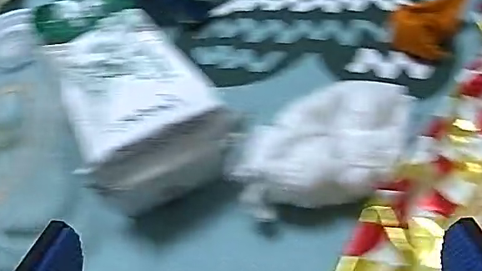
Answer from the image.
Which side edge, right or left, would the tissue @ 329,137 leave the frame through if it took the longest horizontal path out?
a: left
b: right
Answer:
a
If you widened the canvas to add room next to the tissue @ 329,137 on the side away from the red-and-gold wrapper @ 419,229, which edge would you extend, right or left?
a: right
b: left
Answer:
b
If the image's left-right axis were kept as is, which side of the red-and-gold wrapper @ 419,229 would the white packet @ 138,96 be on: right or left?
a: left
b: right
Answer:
a
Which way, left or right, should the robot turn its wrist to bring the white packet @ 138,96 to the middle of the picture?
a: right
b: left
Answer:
b
